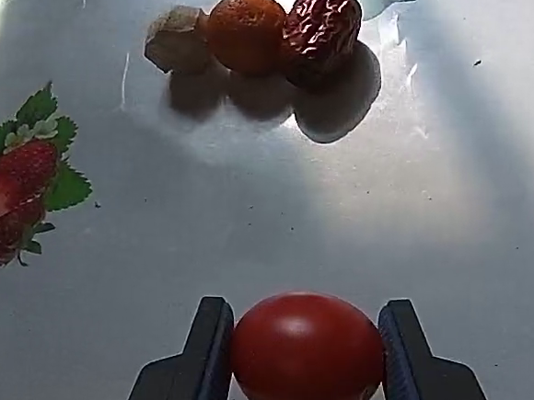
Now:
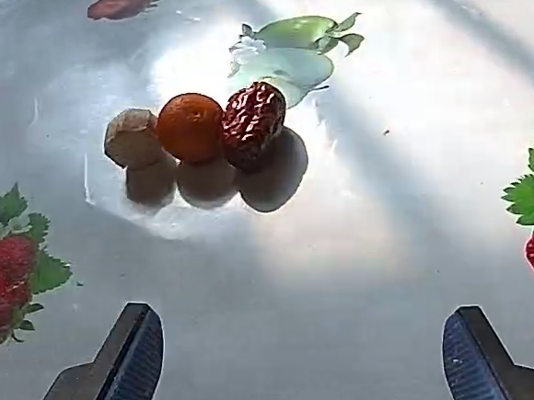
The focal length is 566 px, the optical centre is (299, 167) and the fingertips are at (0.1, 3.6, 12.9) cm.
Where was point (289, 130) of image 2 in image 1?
[363, 46]
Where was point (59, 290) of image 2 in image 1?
[74, 209]
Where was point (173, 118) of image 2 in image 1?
[225, 20]
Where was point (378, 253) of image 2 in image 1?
[450, 212]
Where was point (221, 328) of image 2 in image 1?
[248, 281]
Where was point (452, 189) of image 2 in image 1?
out of view
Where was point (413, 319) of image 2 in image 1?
[478, 307]
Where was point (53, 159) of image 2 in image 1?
[93, 56]
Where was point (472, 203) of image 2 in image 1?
out of view
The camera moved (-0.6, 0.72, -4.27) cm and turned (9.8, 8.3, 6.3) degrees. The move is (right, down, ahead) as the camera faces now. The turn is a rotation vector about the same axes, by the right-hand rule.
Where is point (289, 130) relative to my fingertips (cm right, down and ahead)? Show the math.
Match in image 1: (363, 46)
Lens distortion: small
With the camera's turn undone = (363, 46) rotated by (-9.8, -8.3, -6.3) degrees = (272, 143)
Disparity in x = 272 - 289 = -17 px
Pixels from centre = 272 - 299 = -27 px
Depth = (focal length * move right - pixels from centre * move ahead) / disparity = (566 * (-0.6) - (-27) * (-4.27)) / (-17) = (-339.6 - 115.29) / (-17) = -454.89 / (-17) = 26.8 cm
Right of the camera = (x - centre x) * depth / focal length = (289 - 299) * 26.8 / 566 = -0.5 cm
Down from the camera = (y - centre y) * depth / focal length = (130 - 167) * 26.8 / 566 = -1.8 cm
Offset = (right, down, depth) - fingertips = (-0.5, -1.8, 26.8) - (0.1, 3.6, 12.9) = (-0.6, -5.4, 13.9) cm
Would closing now pinch that exact spot? no
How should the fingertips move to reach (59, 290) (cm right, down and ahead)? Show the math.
Match in image 1: (74, 209)
Lens distortion: too large to triangulate
Depth by eye: about 22.8 cm
Right of the camera: about -10.5 cm
Down from the camera: about 5.4 cm
Offset = (right, down, depth) - fingertips = (-10.5, 5.4, 22.8) - (0.1, 3.6, 12.9) = (-10.6, 1.8, 9.9) cm
Would closing now pinch that exact spot? no
